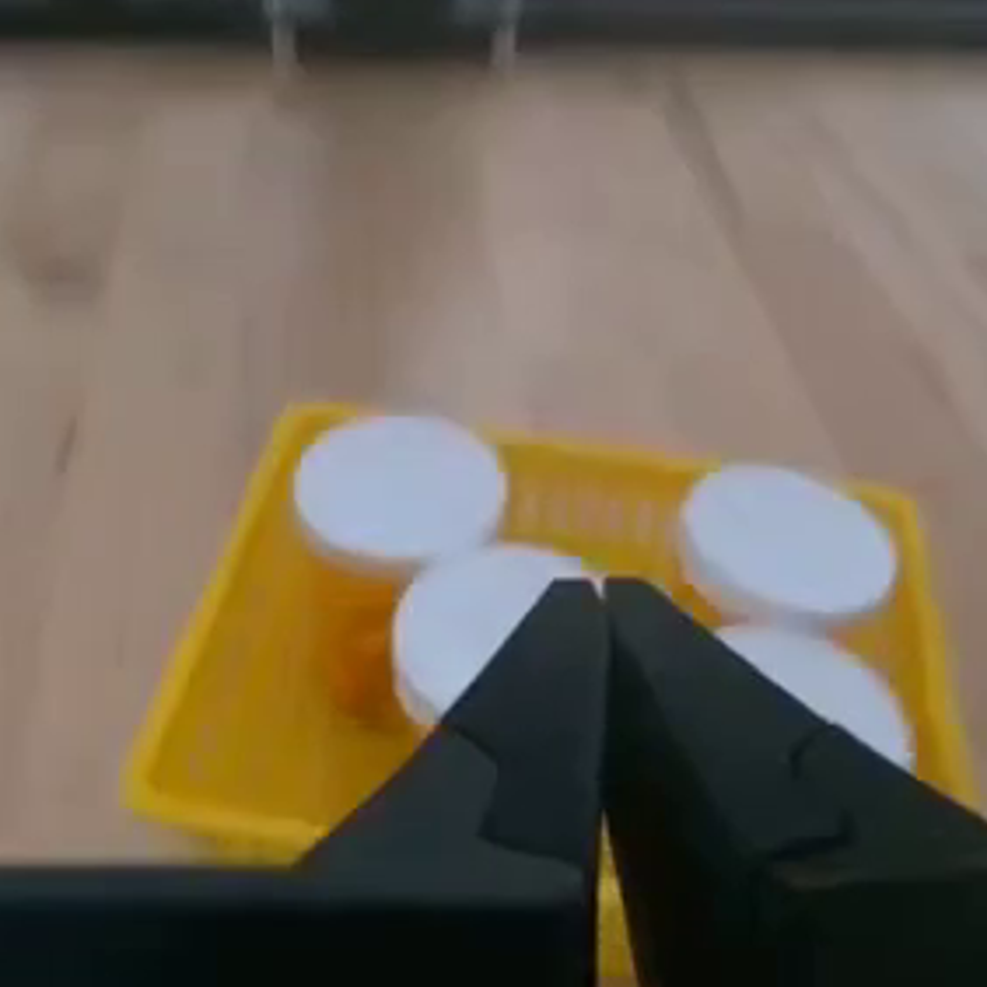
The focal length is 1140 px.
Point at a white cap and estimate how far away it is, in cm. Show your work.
Position in the image: (400, 477)
Edges: (295, 497), (505, 497)
Span in the image = 505 - 295 = 210 px
Real span: about 4.4 cm
Depth = focal length * real span / span in the image = 1140 * 4.4 / 210 = 23.9 cm
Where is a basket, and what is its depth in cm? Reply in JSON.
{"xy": [253, 771], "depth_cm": 23.3}
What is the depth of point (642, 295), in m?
0.42
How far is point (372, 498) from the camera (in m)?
0.24
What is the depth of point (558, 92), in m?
0.54
